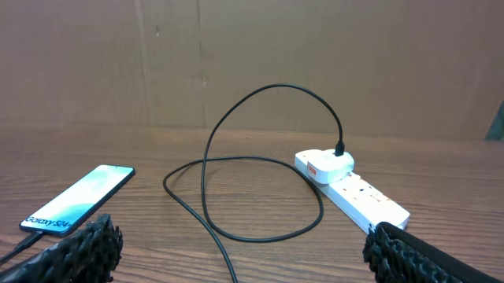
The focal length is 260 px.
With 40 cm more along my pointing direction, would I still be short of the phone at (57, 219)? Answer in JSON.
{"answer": false}
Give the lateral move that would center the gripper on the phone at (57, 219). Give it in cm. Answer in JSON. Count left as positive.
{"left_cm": 26.4}
